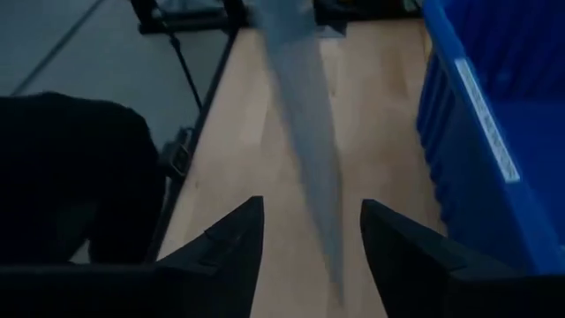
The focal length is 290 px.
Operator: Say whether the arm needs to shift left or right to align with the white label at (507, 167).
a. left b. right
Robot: b. right
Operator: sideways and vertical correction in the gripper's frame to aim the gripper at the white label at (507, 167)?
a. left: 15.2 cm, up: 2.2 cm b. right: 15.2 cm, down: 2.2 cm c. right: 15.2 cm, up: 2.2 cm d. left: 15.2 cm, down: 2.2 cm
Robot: b. right: 15.2 cm, down: 2.2 cm
